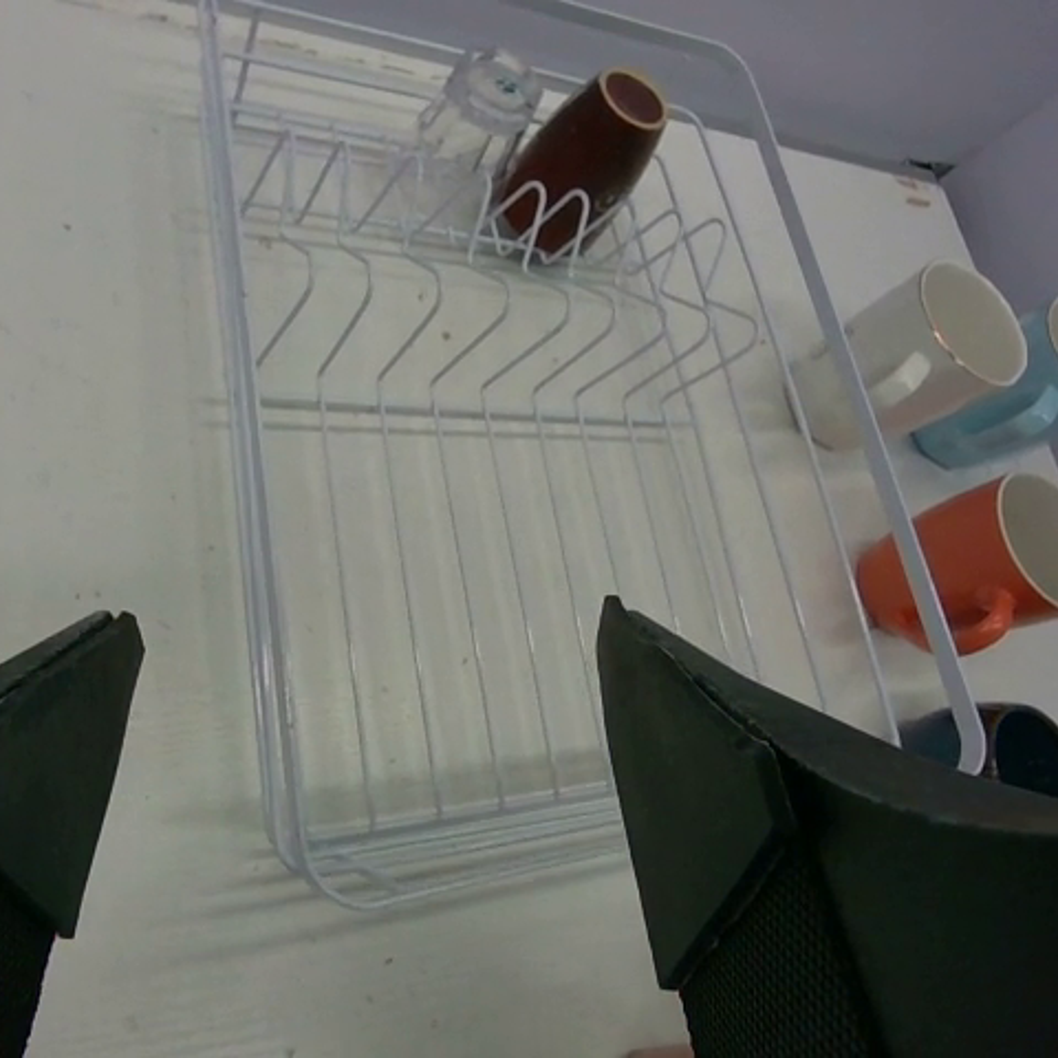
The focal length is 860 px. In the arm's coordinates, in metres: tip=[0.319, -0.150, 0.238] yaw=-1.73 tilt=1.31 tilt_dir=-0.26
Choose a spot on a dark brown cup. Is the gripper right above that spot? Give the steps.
Dark brown cup: pixel (596, 144)
Going straight down, the gripper lands at: (166, 829)
Error right in the image ≈ 0.162 m
Error up in the image ≈ 0.331 m
Image right, in the arm's axes = (cos(yaw), sin(yaw)) = (cos(-1.73), sin(-1.73)) = (-0.159, -0.987)
Image up, in the arm's axes = (-sin(yaw), cos(yaw)) = (0.987, -0.159)
Move = error right × image right + error up × image up = 0.162 × (-0.159, -0.987) + 0.331 × (0.987, -0.159) = (0.301, -0.213) m
Goal = tip + move = (0.319, -0.150) + (0.301, -0.213) = (0.620, -0.363) m
Length of the move = √(0.301² + (-0.213)²) = 0.369 m
Lined up (within 0.02 m)? 0.369 ≥ 0.02, so no
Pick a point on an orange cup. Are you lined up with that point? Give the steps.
Orange cup: pixel (1006, 545)
Going straight down, the gripper lands at: (166, 829)
Error right in the image ≈ 0.396 m
Error up in the image ≈ 0.146 m
Image right, in the arm's axes = (cos(yaw), sin(yaw)) = (cos(-1.73), sin(-1.73)) = (-0.159, -0.987)
Image up, in the arm's axes = (-sin(yaw), cos(yaw)) = (0.987, -0.159)
Move = error right × image right + error up × image up = 0.396 × (-0.159, -0.987) + 0.146 × (0.987, -0.159) = (0.081, -0.414) m
Goal = tip + move = (0.319, -0.150) + (0.081, -0.414) = (0.400, -0.564) m
Length of the move = √(0.081² + (-0.414)²) = 0.422 m
Lined up (within 0.02 m)? 0.422 ≥ 0.02, so no
